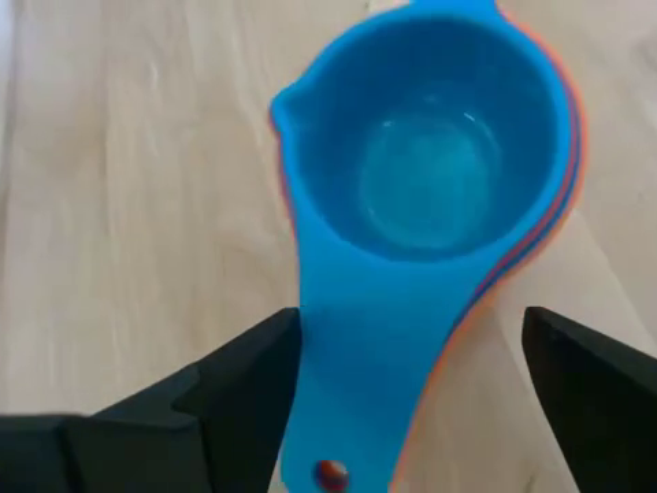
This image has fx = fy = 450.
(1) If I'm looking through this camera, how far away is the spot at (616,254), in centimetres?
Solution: 15.5 centimetres
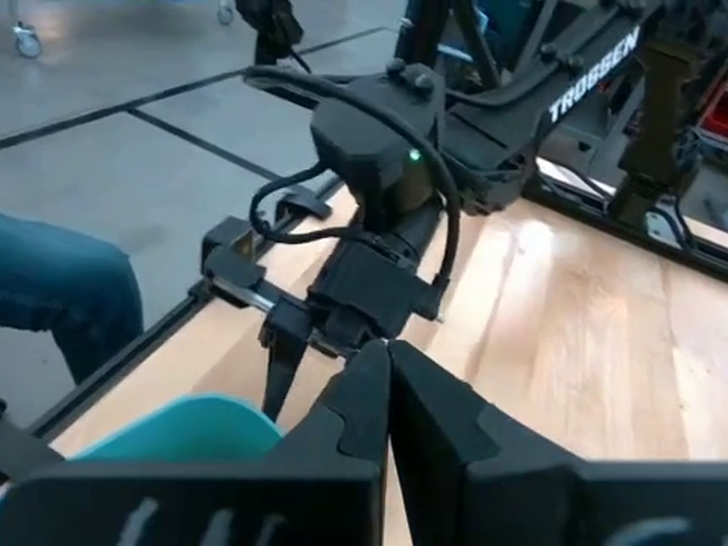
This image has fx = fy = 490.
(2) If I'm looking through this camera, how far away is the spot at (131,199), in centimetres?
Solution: 178.4 centimetres
